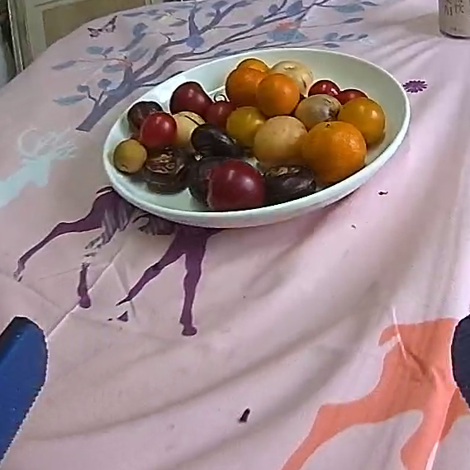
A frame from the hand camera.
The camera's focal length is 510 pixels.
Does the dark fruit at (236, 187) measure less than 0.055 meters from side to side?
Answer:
Yes
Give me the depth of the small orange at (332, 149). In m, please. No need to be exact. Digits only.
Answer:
0.35
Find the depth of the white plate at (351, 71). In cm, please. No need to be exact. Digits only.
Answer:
47
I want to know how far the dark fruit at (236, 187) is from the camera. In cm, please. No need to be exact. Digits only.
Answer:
33
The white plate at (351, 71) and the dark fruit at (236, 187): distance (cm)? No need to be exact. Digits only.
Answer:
20
